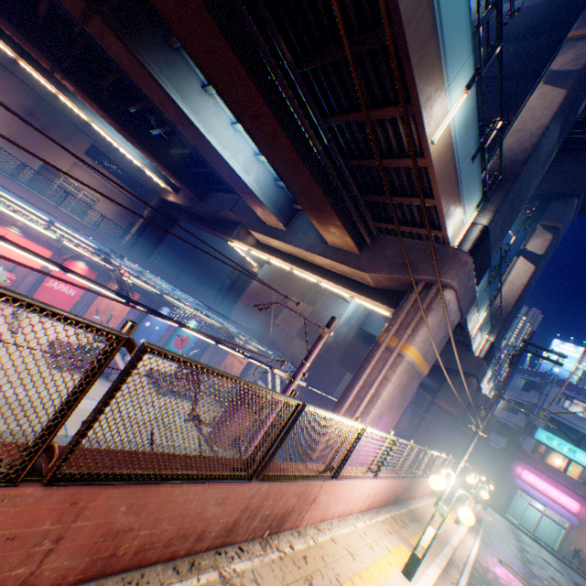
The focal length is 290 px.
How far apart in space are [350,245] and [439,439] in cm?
1713

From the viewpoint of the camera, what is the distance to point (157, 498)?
289 cm

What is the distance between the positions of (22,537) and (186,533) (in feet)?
5.69

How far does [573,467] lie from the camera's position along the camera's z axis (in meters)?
29.6

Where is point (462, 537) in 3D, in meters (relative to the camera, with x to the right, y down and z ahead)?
(7.45, 10.74, 12.85)

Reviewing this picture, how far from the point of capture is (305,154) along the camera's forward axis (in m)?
9.73

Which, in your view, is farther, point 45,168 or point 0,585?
point 45,168

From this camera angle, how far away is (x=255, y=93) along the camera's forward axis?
812 cm

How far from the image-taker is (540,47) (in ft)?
52.0

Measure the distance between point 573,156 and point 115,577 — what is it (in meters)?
31.9

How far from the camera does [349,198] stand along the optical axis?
39.1 feet

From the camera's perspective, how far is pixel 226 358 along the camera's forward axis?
28203 mm

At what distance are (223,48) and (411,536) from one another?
567 inches

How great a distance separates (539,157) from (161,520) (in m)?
17.9

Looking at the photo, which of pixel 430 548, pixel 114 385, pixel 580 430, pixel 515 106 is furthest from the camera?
pixel 580 430

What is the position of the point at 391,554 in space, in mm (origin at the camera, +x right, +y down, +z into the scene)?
(2312, 6141, 6883)

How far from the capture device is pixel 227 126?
13094 mm

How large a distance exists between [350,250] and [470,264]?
506cm

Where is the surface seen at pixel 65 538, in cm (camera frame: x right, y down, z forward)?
(-185, 199, 238)

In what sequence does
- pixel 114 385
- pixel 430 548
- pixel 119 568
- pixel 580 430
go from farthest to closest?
pixel 580 430 > pixel 430 548 > pixel 119 568 > pixel 114 385

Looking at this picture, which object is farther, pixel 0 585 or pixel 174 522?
pixel 174 522

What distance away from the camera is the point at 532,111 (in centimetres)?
1306

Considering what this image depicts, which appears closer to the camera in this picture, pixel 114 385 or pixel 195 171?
pixel 114 385
